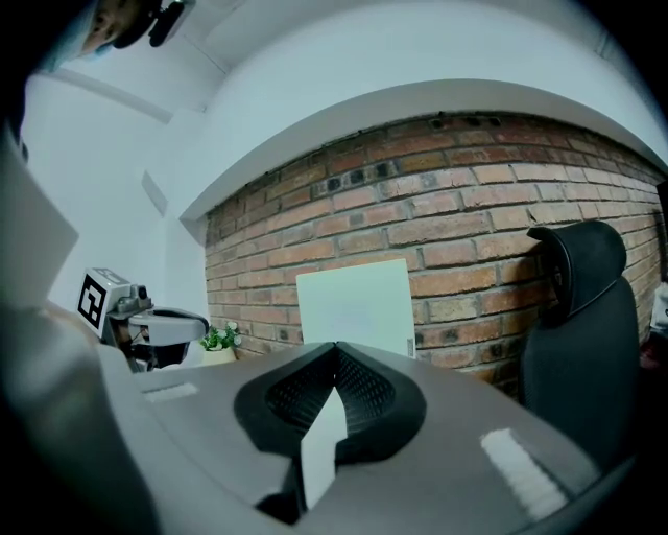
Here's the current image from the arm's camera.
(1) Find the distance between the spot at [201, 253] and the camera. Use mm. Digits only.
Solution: 655
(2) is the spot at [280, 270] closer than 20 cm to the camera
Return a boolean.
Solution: false
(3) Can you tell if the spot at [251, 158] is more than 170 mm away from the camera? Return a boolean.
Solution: true
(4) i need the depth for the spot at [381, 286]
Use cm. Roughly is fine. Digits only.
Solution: 28
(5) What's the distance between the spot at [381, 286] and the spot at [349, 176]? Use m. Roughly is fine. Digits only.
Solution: 0.30
